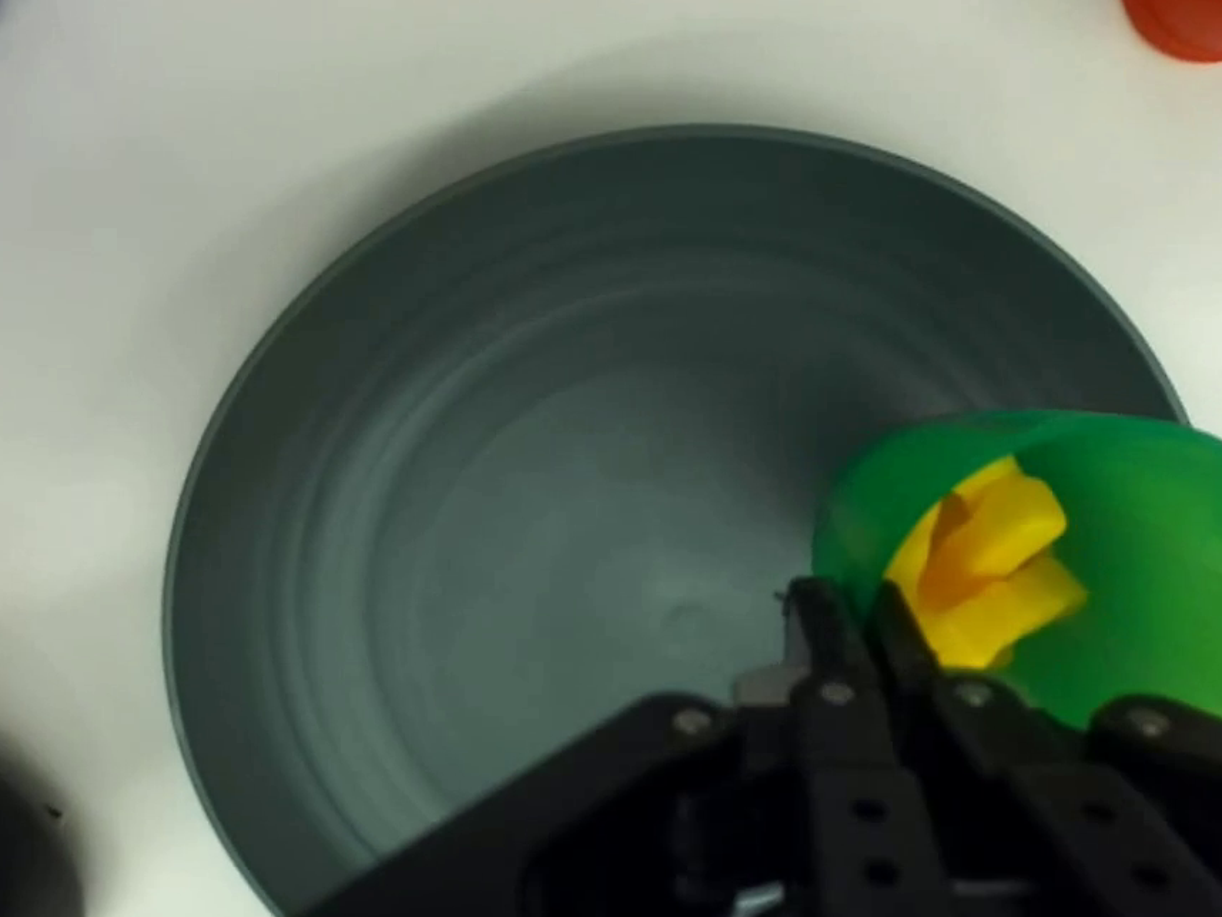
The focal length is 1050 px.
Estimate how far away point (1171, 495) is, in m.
0.190
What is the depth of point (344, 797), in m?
0.278
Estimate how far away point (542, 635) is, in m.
0.283
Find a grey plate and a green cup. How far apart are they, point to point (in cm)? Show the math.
Grey plate: at (556, 404), depth ≈ 26.2 cm
Green cup: at (1202, 629), depth ≈ 19.3 cm
Difference across the image ≈ 13.4 cm
Depth difference = 26.2 - 19.3 = 6.9 cm
Distance = √(difference across the image² + depth difference²) = √(13.4² + 6.9²) = 15.1 cm
